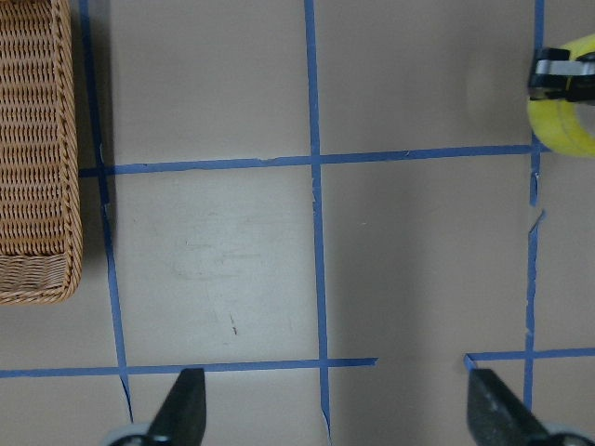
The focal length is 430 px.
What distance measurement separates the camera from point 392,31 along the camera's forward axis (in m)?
0.454

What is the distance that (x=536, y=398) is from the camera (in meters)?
0.511

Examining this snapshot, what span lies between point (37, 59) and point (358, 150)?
354 millimetres

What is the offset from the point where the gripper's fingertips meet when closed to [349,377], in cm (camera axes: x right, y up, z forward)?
(4.5, -12.7, 35.2)

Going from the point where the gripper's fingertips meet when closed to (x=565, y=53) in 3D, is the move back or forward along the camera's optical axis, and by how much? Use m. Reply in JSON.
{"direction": "forward", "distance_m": 0.181}

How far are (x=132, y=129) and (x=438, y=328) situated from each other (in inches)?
16.30

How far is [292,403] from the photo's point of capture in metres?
0.518

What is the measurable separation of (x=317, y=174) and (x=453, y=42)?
20.0cm

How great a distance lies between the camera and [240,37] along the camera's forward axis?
1.504 ft

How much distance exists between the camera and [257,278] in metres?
0.496

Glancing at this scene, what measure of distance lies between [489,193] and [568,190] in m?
0.087

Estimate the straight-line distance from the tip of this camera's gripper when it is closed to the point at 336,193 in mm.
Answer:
334

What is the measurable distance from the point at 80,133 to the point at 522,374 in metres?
0.580

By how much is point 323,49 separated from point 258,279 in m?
0.263

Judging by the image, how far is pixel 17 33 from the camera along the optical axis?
1.468 ft

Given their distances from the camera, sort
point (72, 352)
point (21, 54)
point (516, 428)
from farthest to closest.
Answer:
point (72, 352) → point (21, 54) → point (516, 428)

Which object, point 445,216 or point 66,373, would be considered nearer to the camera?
point 445,216

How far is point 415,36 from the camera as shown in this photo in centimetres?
45.5

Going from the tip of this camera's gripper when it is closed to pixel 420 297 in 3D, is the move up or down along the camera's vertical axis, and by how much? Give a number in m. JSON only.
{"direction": "down", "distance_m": 0.029}

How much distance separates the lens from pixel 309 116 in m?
0.469

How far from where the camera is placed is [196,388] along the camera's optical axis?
0.134 m

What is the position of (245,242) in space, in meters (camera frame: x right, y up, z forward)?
(-0.064, -0.024, 0.491)

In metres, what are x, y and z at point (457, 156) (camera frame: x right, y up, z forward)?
(0.171, 0.072, 0.472)

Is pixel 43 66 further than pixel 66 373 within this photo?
No

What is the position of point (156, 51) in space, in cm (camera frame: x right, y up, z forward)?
(-15.6, 18.4, 46.2)

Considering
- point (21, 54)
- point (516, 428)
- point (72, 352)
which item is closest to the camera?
point (516, 428)

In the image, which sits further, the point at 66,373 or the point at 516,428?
the point at 66,373
